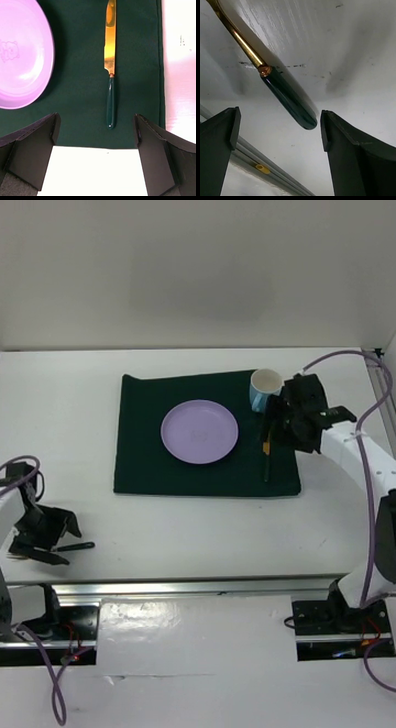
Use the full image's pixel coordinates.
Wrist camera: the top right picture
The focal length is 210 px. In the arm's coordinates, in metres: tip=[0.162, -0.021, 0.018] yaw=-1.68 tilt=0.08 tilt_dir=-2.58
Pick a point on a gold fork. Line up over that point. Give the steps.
Gold fork: pixel (239, 41)
Spot straight below the gripper: (278, 97)
Error right in the image ~ -0.018 m
Error up in the image ~ 0.059 m
Image right, in the arm's axes = (cos(yaw), sin(yaw)) = (cos(-1.68), sin(-1.68)) = (-0.109, -0.994)
Image up, in the arm's axes = (-sin(yaw), cos(yaw)) = (0.994, -0.109)
Move = error right * image right + error up * image up = -0.018 * (-0.109, -0.994) + 0.059 * (0.994, -0.109) = (0.061, 0.011) m
New position = tip + move = (0.162, -0.021) + (0.061, 0.011) = (0.223, -0.010) m
Distance to move = sqrt(0.061**2 + 0.011**2) = 0.062 m
Already lined up (within 0.02 m)? 0.062 >= 0.02, so no
